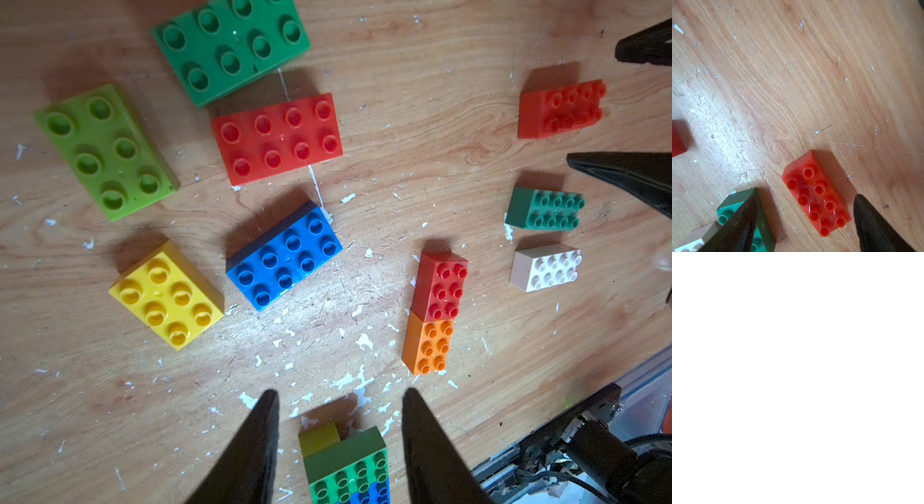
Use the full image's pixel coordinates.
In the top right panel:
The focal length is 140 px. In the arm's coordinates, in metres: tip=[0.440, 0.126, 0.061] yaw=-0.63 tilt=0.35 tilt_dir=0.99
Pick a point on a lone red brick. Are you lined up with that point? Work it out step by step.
Lone red brick: at (816, 194)
Spot straight below the gripper: (807, 183)
Gap right in the image ≈ 0.008 m
Gap up in the image ≈ -0.007 m
Image right, in the arm's axes = (cos(yaw), sin(yaw)) = (cos(-0.63), sin(-0.63)) = (0.808, -0.589)
Image up, in the arm's axes = (-sin(yaw), cos(yaw)) = (0.589, 0.808)
Move = gap right × image right + gap up × image up = 0.008 × (0.808, -0.589) + (-0.007) × (0.589, 0.808) = (0.002, -0.010) m
New position = tip + move = (0.440, 0.126) + (0.002, -0.010) = (0.442, 0.116) m
Distance to move = √(0.002² + (-0.010)²) = 0.010 m
Lined up (within 0.02 m)? 0.010 < 0.02, so yes
